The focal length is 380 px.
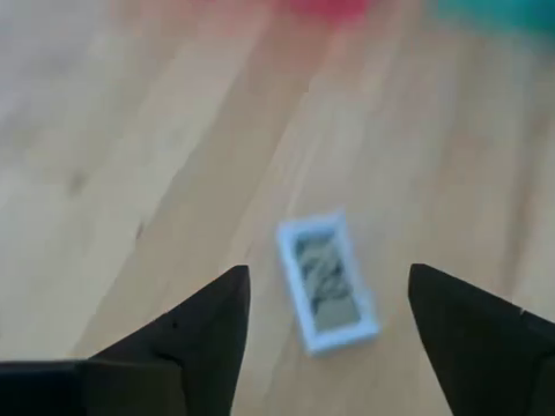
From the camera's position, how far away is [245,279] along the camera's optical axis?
0.098m

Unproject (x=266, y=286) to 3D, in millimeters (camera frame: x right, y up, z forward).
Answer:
(-6, -41, 196)

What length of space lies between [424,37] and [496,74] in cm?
5.8

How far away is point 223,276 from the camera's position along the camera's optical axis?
0.097 metres

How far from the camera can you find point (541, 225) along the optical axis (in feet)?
0.682

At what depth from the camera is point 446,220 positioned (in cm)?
21.0

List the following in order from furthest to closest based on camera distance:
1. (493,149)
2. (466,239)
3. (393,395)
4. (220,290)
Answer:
(493,149)
(466,239)
(393,395)
(220,290)

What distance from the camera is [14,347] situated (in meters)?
0.185

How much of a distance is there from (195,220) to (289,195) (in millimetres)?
55

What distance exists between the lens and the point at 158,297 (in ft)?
0.638

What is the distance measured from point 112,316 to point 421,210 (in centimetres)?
17.6

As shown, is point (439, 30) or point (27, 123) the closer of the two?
point (27, 123)

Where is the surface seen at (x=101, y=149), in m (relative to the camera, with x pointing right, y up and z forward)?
(-0.108, 0.036, 0.233)

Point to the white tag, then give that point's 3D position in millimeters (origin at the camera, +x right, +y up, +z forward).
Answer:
[325, 281], at (24, -36, 182)

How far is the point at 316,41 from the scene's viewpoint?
271 millimetres

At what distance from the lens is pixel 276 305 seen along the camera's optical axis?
0.192m

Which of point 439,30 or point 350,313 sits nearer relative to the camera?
point 350,313

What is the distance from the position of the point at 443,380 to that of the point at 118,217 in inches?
7.28
